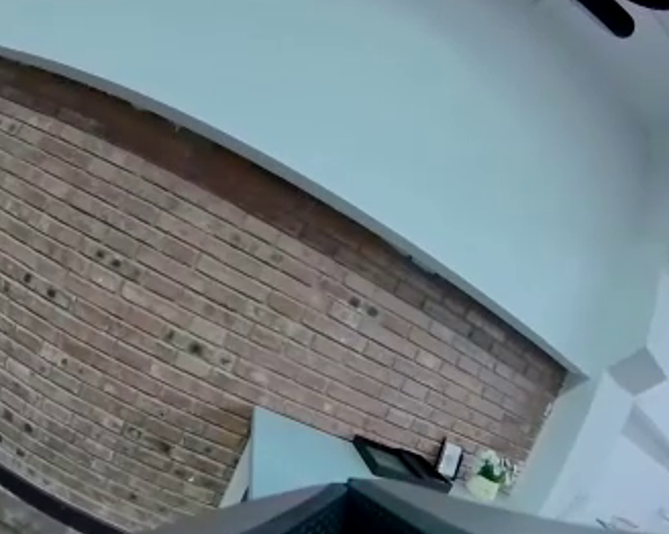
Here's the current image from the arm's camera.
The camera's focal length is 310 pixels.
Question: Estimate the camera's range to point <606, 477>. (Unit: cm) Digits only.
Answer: 127

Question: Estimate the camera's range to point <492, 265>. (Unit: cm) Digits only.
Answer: 99

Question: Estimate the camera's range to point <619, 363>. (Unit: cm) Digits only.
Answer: 102

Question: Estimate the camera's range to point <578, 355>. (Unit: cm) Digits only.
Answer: 108

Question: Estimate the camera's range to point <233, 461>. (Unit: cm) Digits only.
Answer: 84

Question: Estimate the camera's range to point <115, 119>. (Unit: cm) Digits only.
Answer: 87

